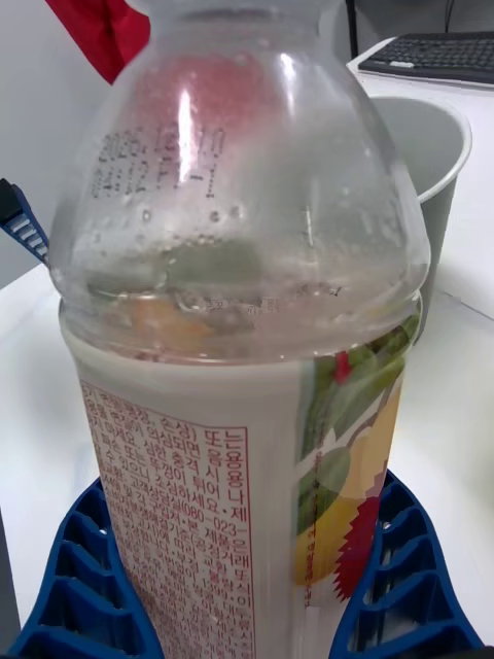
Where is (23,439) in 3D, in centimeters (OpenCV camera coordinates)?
(-29.7, 14.5, 54.3)

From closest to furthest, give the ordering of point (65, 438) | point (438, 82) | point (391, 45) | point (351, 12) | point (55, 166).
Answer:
point (65, 438) < point (438, 82) < point (391, 45) < point (55, 166) < point (351, 12)

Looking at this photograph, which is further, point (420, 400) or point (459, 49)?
point (459, 49)

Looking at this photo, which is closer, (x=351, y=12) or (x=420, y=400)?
(x=420, y=400)

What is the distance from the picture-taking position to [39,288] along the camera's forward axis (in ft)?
2.533

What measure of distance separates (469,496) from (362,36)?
211.9 centimetres

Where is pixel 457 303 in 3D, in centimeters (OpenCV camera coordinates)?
(26.2, -3.6, 49.1)

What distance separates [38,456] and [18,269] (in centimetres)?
131.0

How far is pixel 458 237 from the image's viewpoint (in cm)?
55.1

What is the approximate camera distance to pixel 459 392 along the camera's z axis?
422mm

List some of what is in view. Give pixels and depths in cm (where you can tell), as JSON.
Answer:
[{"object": "gray bin", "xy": [438, 154], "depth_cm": 37.5}, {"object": "bottle", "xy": [248, 309]}]

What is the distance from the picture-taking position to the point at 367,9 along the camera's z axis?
175.3 centimetres

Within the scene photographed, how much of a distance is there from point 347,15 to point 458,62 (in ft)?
4.110

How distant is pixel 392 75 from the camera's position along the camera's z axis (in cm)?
87.4

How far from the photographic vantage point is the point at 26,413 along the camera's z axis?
0.573m

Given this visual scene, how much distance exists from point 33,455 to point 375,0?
2.159 metres

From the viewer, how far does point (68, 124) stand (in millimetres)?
1344

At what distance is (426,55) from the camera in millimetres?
854
